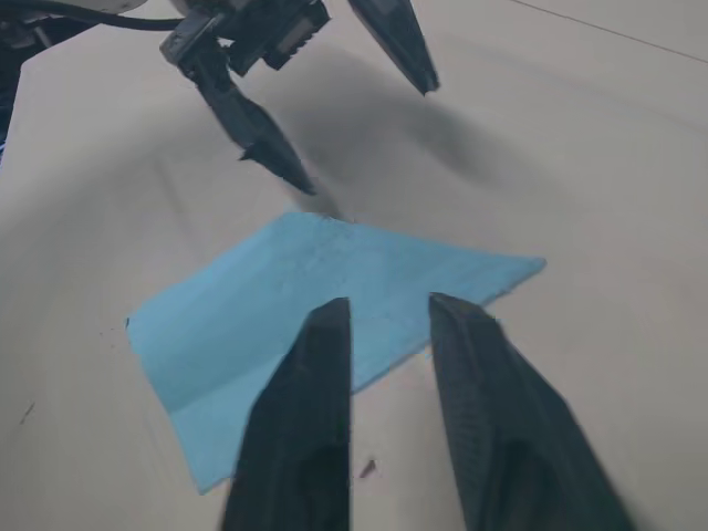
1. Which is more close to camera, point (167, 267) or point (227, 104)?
point (227, 104)
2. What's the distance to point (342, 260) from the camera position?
19.0 centimeters
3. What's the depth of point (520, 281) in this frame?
16.0 centimeters
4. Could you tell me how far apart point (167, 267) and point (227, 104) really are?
9.1 centimeters
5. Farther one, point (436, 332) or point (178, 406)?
point (178, 406)
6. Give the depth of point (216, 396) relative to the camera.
16.7 centimeters
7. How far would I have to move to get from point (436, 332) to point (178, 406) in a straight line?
12.6 centimeters
